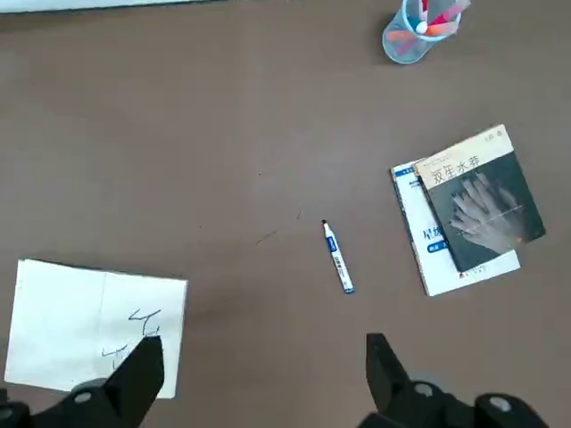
please estimate depth for the table at 258,178
Tell me briefly. -> Maybe 23.7 in.
Estimate the distance between the camera and the surface at 282,245. Tell me briefly. -> Looks like 24.0 in.
Estimate depth: the surface at 351,89. Tell me briefly. -> That's 23.8 in.
What distance is there between the surface at 281,31 and the table at 258,178? Tell me briefly. -> I get 10.2 in.
Find the depth of the surface at 380,120. Tell me briefly. -> It's about 23.9 in away.
